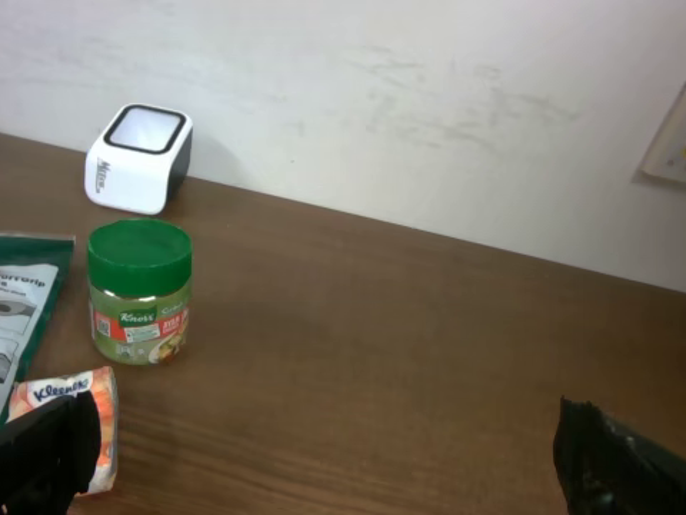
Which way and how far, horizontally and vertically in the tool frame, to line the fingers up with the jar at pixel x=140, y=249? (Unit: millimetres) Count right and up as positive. -116, -50
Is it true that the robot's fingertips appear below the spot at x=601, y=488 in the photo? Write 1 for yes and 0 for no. 0
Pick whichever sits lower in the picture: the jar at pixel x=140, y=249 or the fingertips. the fingertips
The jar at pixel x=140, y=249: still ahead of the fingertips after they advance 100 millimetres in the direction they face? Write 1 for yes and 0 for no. 1
